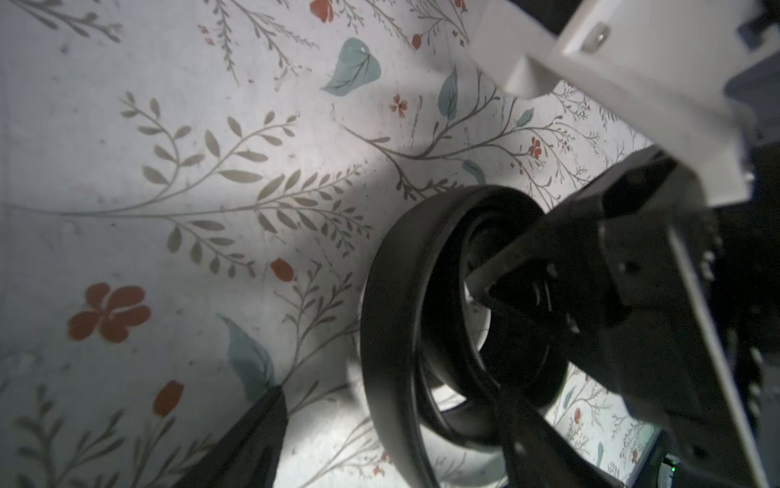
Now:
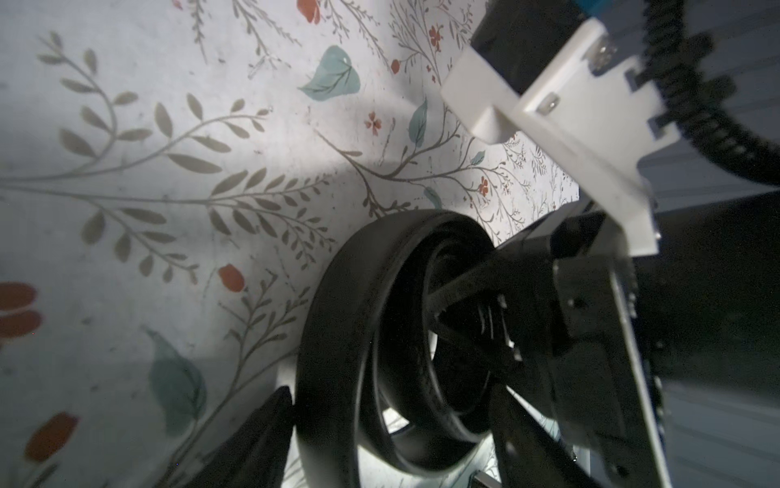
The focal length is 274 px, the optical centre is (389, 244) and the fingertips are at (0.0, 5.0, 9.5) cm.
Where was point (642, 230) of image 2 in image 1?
[724, 173]
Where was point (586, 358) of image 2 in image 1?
[645, 329]
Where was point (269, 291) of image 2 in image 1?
[316, 279]
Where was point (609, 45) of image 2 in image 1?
out of view
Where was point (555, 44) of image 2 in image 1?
out of view
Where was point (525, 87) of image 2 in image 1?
[563, 24]
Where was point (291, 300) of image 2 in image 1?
[336, 286]
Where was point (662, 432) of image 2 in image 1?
[754, 413]
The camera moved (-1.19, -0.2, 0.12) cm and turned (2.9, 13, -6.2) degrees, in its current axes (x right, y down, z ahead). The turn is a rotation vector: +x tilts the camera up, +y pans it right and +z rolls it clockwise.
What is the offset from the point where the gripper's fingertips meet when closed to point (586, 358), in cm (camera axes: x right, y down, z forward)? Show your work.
Match in image 1: (645, 329)
Lens distortion: small
With the camera's turn undone = (645, 329) rotated by (-2.9, -13, 6.2) degrees = (542, 350)
Disparity in x = 542 - 586 = -44 px
Pixels from centre = 542 - 389 = 153 px
Depth = (focal length * move right - pixels from centre * move ahead) / disparity = (274 * (-1.19) - 153 * 0.12) / (-44) = (-326.06 - 18.36) / (-44) = -344.42 / (-44) = 7.8 cm
Right of the camera ~ 5.6 cm
Down from the camera ~ 3.1 cm
Offset = (right, down, depth) - fingertips = (5.6, 3.1, 7.8) - (0.0, 5.0, 9.5) = (5.6, -1.9, -1.7) cm
Would closing now pinch that exact spot? no
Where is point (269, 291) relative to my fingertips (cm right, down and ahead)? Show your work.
Match in image 1: (316, 279)
Lens distortion: small
With the camera's turn undone = (316, 279) rotated by (-2.9, -13, 6.2) degrees = (238, 285)
Disparity in x = 238 - 269 = -31 px
Pixels from centre = 238 - 389 = -151 px
Depth = (focal length * move right - pixels from centre * move ahead) / disparity = (274 * (-1.19) - (-151) * 0.12) / (-31) = (-326.06 - (-18.12)) / (-31) = -307.94 / (-31) = 9.9 cm
Right of the camera = (x - centre x) * depth / focal length = (269 - 389) * 9.9 / 274 = -4.3 cm
Down from the camera = (y - centre y) * depth / focal length = (291 - 244) * 9.9 / 274 = 1.7 cm
Offset = (right, down, depth) - fingertips = (-4.3, 1.7, 9.9) - (0.0, 5.0, 9.5) = (-4.3, -3.3, 0.4) cm
Would closing now pinch that exact spot? no
